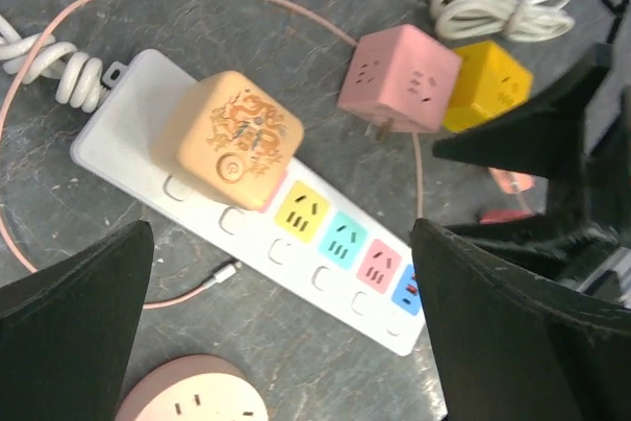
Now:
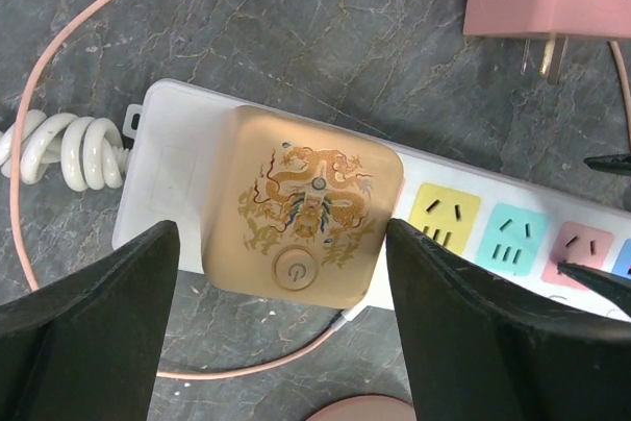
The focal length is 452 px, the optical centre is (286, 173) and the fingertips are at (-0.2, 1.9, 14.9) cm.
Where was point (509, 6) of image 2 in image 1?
[367, 89]
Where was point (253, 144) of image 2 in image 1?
[230, 83]
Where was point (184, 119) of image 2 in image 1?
[160, 79]
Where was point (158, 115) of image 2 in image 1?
[144, 69]
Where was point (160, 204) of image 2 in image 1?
[123, 131]
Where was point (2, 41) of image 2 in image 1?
out of view
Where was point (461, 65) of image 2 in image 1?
[332, 123]
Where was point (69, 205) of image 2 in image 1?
[33, 117]
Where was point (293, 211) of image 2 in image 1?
[239, 131]
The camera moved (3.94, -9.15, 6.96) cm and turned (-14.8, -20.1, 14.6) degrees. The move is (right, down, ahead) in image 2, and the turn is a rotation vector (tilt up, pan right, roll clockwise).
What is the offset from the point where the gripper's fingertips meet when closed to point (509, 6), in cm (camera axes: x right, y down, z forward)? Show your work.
Match in image 1: (367, 89)
Lens distortion: small
Without the rotation = (367, 89) rotated by (14.8, 20.1, -14.6) degrees = (518, -109)
Parallax in y = -109 - 6 = -115 px
Pixels from centre = -109 - 173 = -282 px
Depth = (focal length × move down - pixels from centre × move ahead) / parallax = (452 × (-9.15) - (-282) × 6.96) / (-115) = (-4135.8 - (-1962.72)) / (-115) = -2173.08 / (-115) = 18.9 cm
Right of the camera = (x - centre x) × depth / focal length = (509 - 286) × 18.9 / 452 = 9.3 cm
Down from the camera = (y - centre y) × depth / focal length = (6 - 173) × 18.9 / 452 = -7.0 cm
From the fingertips = (right, down, depth) - fingertips = (9.3, -7.0, 18.9) - (-0.2, 1.9, 14.9) = (9.5, -8.9, 4.0) cm
Between the fingers? no
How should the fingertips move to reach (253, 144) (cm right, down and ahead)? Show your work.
Match in image 1: (230, 83)
Lens distortion: small
Without the rotation = (230, 83) rotated by (14.8, 20.1, -14.6) degrees = (352, -51)
Parallax in y = -51 - 144 = -195 px
Pixels from centre = -51 - 173 = -224 px
Depth = (focal length × move down - pixels from centre × move ahead) / parallax = (452 × (-9.15) - (-224) × 6.96) / (-195) = (-4135.8 - (-1559.04)) / (-195) = -2576.76 / (-195) = 13.2 cm
Right of the camera = (x - centre x) × depth / focal length = (253 - 286) × 13.2 / 452 = -1.0 cm
Down from the camera = (y - centre y) × depth / focal length = (144 - 173) × 13.2 / 452 = -0.8 cm
From the fingertips = (right, down, depth) - fingertips = (-1.0, -0.8, 13.2) - (-0.2, 1.9, 14.9) = (-0.8, -2.7, -1.7) cm
Between the fingers? no
